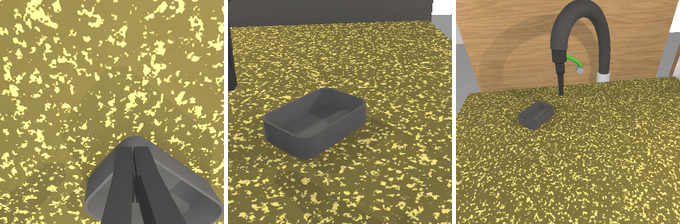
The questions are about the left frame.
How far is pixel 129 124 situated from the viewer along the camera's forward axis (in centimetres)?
22.5

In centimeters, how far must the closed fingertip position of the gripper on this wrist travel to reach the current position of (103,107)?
9.9

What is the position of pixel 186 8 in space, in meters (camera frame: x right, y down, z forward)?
(0.070, -0.097, 0.176)

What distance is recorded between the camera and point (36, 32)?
0.183m

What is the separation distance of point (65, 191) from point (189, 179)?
0.166 m

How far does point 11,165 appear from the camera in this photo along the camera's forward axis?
0.805ft

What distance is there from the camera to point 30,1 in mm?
172

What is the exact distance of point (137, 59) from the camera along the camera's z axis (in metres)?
0.194

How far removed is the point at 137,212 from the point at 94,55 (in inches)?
9.19

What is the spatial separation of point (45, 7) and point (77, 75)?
0.220 feet

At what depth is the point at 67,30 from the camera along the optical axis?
18.2 cm

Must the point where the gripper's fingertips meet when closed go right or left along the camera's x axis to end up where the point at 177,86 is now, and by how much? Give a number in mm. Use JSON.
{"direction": "right", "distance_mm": 59}

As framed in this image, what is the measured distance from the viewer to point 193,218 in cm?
26.7

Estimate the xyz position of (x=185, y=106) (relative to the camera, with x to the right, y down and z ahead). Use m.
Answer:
(0.085, -0.006, 0.216)

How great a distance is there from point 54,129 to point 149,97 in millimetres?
117

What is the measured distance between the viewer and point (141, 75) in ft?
0.659

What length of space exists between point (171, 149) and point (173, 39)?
5.24 inches

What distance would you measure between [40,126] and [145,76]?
0.134m

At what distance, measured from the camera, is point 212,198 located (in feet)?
0.739

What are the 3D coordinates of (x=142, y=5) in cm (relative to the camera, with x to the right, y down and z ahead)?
(2.8, -9.9, 17.4)
